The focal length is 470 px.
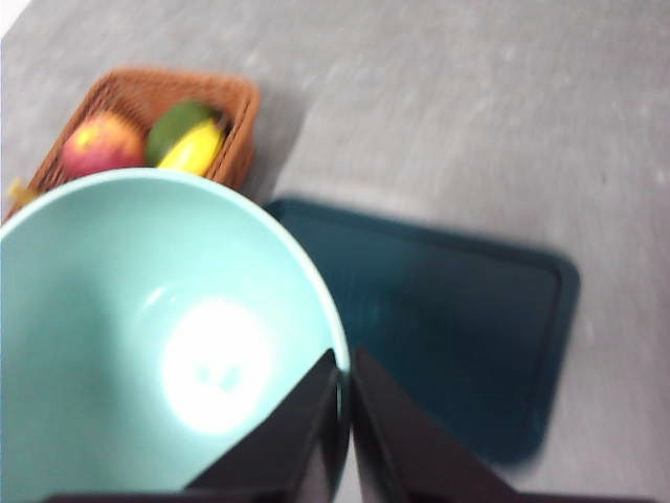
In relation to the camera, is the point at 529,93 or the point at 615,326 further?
the point at 529,93

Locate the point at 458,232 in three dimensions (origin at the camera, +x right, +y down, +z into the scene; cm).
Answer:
(9.1, -1.4, 37.3)

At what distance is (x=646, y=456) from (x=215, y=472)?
0.309 meters

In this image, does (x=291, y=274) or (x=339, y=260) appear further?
(x=339, y=260)

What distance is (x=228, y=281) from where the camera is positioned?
15.9 centimetres

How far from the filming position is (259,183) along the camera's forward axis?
17.55 inches

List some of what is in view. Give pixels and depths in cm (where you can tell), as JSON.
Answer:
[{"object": "red-yellow fruit", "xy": [101, 145], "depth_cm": 40.9}, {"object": "basket", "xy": [156, 113]}, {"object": "teal bowl", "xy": [158, 335], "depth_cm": 16.6}]

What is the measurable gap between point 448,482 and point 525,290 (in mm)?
296

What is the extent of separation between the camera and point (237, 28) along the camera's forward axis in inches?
21.51

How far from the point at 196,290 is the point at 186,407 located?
4.0cm

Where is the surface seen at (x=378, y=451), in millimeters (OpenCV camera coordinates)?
(6, 35, 83)

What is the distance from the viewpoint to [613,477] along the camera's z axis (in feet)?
0.938

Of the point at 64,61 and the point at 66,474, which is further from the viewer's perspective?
the point at 64,61

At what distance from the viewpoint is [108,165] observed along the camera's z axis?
0.413 meters

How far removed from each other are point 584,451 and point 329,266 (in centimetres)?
21.8

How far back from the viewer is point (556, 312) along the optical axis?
0.327 metres

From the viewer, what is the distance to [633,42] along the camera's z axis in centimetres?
40.6

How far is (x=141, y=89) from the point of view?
46.1 centimetres
